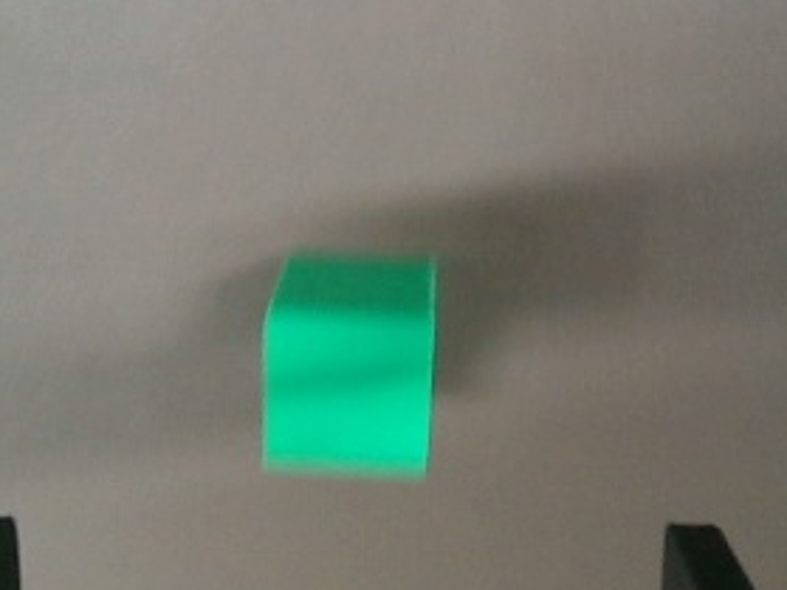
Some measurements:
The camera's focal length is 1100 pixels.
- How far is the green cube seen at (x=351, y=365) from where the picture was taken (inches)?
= 8.4
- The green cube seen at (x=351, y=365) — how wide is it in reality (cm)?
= 3.4
